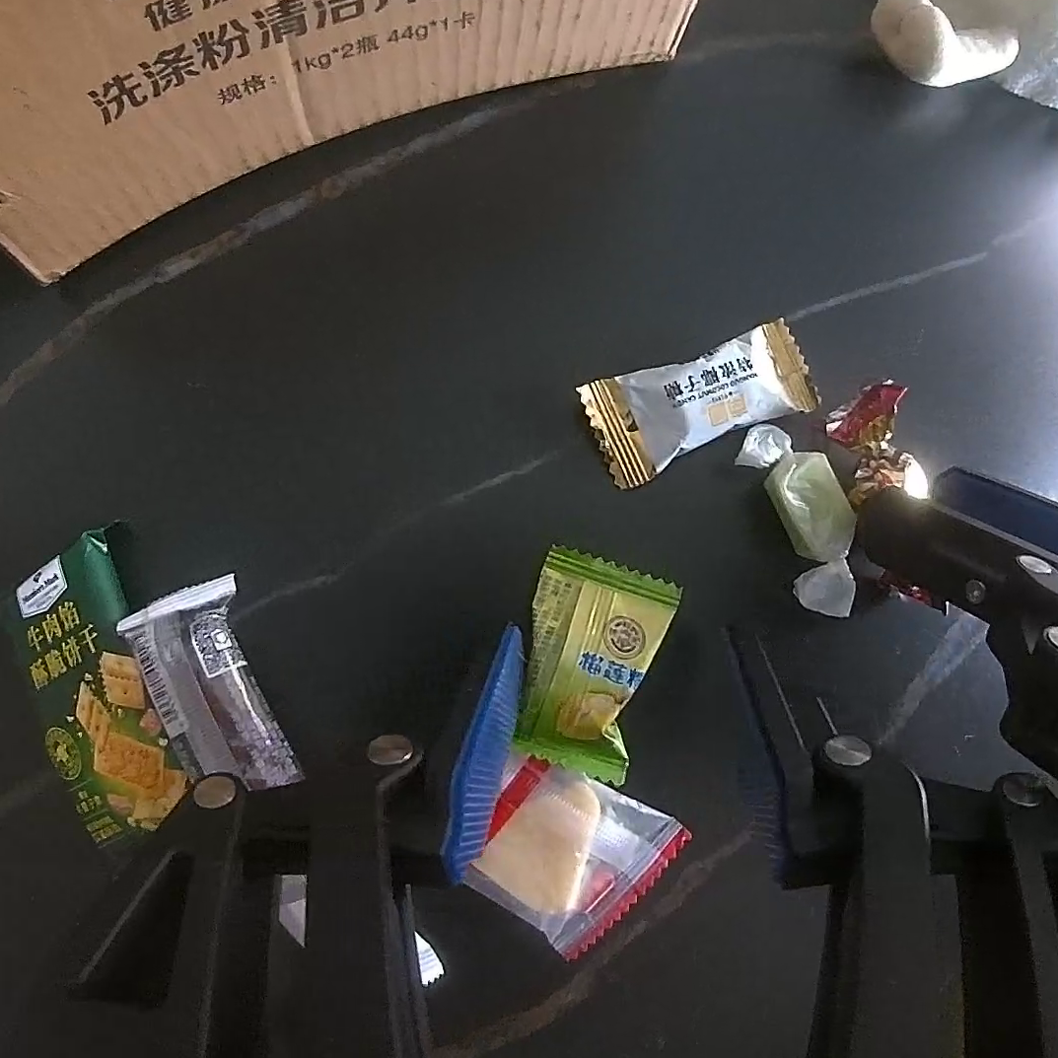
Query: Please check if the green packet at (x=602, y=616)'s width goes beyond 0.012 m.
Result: Yep.
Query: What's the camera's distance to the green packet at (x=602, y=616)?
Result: 5.0 in.
